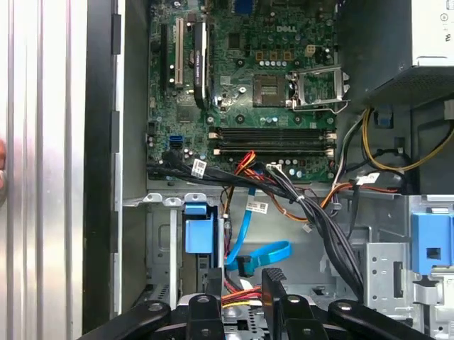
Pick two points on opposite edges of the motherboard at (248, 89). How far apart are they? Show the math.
True size ≈ 24.4 cm
Edges: (149, 86), (342, 92)
Apparent size = √((342 - 149)² + (92 - 86)²) = 193 px
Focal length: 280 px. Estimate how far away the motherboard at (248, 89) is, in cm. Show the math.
Depth = focal length · true size / apparent size = 280 · 24.4 / 193 = 35.4 cm
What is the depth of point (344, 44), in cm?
35.9
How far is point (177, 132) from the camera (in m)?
0.366
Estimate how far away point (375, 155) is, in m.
0.375
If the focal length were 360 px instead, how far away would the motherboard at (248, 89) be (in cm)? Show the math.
Depth = focal length · true size / apparent size = 360 · 24.4 / 193 = 45.5 cm
